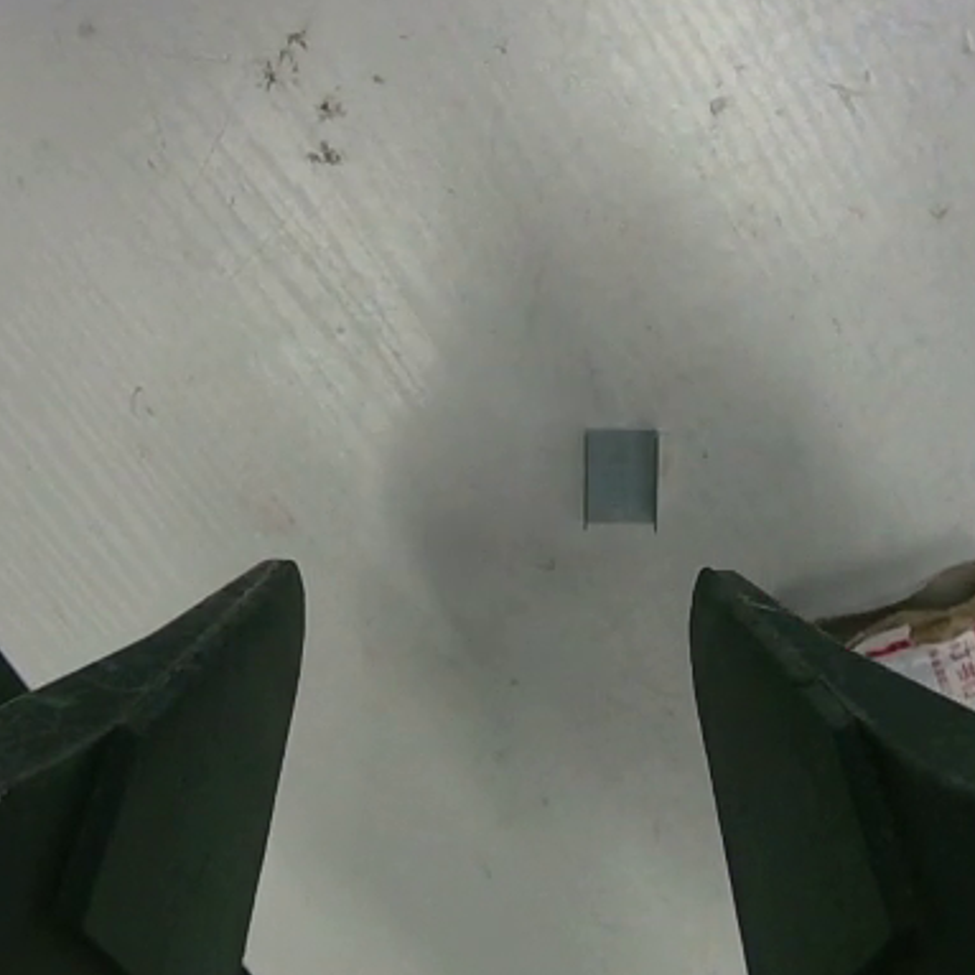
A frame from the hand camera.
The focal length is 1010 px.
tool tip to the small grey-framed box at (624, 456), distance please
Around 3.9 cm

